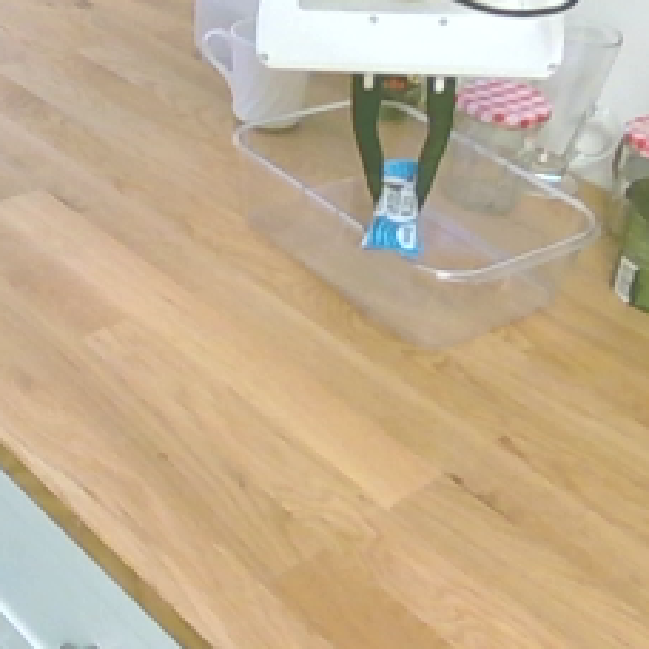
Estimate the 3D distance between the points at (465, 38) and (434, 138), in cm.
7.0
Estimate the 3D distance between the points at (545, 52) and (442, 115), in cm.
7.6
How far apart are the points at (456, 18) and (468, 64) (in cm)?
2.9
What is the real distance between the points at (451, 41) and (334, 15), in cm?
7.6
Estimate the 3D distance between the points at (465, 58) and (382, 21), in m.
0.058
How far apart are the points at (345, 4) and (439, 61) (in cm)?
7.0
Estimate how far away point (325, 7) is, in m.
0.705
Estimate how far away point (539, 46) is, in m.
0.694
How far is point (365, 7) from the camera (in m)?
0.703
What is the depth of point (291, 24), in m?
0.714
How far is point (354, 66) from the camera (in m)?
0.722
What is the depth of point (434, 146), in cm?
74.7
